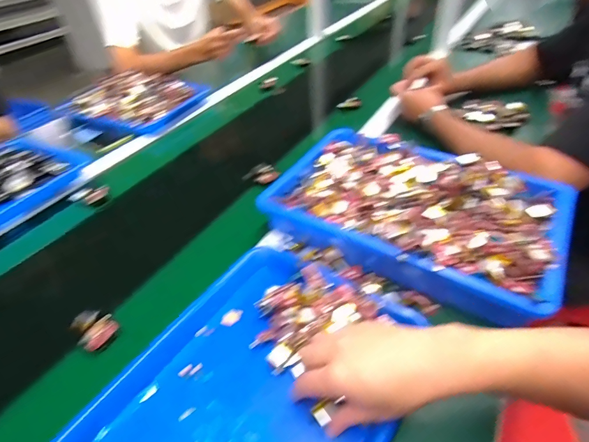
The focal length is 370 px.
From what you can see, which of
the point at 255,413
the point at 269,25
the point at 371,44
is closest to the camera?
the point at 255,413

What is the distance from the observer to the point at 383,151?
587 millimetres

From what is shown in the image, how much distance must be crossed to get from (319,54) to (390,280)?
1.052 meters

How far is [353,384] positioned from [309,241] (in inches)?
9.45

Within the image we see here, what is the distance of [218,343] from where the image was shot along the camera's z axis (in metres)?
0.418

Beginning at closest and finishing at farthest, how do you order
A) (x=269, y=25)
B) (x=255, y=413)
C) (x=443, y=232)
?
1. (x=255, y=413)
2. (x=443, y=232)
3. (x=269, y=25)

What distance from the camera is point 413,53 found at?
54.98 inches

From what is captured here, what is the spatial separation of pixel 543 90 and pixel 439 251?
648 mm

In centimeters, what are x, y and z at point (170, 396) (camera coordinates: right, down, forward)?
(-12.7, 18.1, 37.6)

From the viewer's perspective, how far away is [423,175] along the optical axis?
21.06 inches

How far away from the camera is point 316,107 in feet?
4.901

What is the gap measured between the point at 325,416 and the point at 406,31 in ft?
6.683

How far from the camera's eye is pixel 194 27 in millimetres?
1221

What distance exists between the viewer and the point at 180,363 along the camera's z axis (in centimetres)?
39.8

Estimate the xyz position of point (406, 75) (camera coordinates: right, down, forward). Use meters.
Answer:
(0.241, -0.313, 0.786)

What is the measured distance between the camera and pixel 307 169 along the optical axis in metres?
0.601

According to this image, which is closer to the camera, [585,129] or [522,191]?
[522,191]

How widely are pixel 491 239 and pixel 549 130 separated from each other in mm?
524

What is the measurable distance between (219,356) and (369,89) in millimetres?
1351

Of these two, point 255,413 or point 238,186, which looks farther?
point 238,186

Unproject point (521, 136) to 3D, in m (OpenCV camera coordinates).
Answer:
(0.455, -0.170, 0.735)

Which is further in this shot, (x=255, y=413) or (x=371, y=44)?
(x=371, y=44)

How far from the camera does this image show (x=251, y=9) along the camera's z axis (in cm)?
124.4
